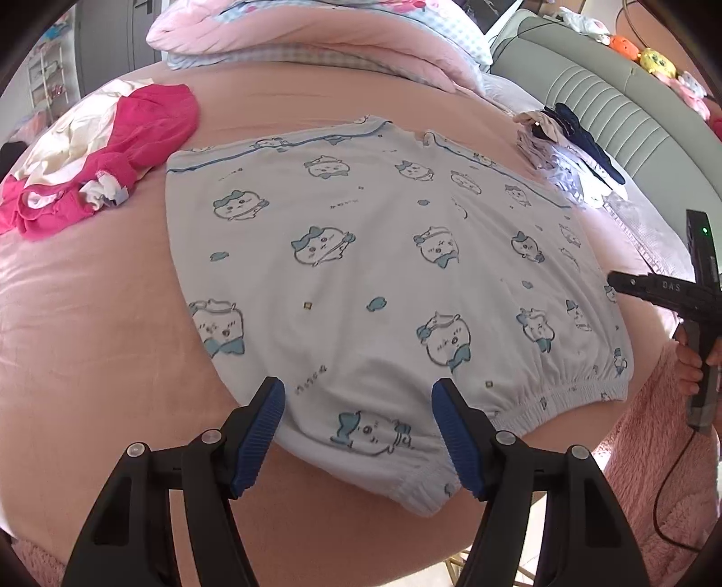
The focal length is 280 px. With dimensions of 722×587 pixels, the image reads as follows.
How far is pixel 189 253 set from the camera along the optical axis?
161 mm

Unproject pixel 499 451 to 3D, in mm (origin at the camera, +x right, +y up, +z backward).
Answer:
(41, -42, -66)

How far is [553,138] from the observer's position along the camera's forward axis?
1.101 feet

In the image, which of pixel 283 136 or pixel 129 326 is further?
pixel 283 136

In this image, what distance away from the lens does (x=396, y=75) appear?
1.840ft

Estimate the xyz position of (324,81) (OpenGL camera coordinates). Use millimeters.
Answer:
(-69, 458, -420)

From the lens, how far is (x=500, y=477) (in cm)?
5.7

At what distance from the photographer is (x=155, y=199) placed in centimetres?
18.7

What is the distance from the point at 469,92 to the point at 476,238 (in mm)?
766

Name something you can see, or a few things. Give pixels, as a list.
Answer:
- pink bed (90, 316)
- printed white garment (384, 270)

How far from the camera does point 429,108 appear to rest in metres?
0.430

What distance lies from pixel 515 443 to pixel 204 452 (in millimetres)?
90

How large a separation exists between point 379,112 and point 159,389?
0.450 m

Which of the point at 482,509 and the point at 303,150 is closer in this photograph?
the point at 482,509

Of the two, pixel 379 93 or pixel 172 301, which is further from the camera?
pixel 379 93

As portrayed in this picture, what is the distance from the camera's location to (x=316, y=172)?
22.6cm

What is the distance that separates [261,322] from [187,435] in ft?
0.245

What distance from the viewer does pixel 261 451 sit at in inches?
3.05
